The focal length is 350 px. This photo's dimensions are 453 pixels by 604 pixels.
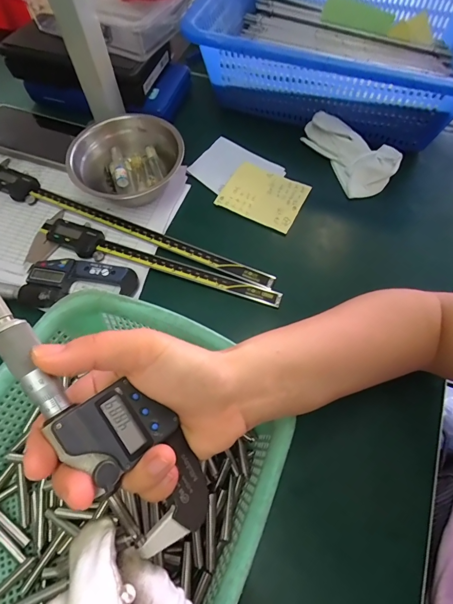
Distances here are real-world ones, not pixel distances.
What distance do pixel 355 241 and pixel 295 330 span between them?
0.860ft

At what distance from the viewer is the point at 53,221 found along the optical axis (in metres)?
0.399

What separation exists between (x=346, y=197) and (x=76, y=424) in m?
0.378

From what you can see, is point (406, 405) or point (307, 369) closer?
point (307, 369)

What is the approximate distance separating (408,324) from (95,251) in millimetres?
315

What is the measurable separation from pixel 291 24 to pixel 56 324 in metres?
0.485

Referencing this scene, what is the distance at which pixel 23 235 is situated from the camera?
1.331 ft

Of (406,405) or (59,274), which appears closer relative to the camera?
(406,405)

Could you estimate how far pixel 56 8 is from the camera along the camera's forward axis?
0.334 meters

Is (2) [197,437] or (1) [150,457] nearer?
(1) [150,457]

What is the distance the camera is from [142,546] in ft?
0.582

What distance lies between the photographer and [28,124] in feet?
1.738

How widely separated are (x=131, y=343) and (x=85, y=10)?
0.354 m

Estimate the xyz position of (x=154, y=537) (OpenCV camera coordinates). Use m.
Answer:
(-0.037, 0.121, 0.181)

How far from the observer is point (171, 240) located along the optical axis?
1.287 feet

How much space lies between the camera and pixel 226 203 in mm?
415

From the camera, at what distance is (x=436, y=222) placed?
382 mm

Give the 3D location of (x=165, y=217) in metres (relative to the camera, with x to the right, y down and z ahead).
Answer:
(-0.072, -0.099, 0.411)

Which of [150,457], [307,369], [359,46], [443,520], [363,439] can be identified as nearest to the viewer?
[150,457]

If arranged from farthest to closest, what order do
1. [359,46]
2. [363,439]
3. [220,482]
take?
1. [359,46]
2. [363,439]
3. [220,482]

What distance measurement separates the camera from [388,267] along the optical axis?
17.48 inches

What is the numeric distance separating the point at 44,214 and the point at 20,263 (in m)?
0.069

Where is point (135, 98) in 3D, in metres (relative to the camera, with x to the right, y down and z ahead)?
(-0.113, -0.251, 0.434)
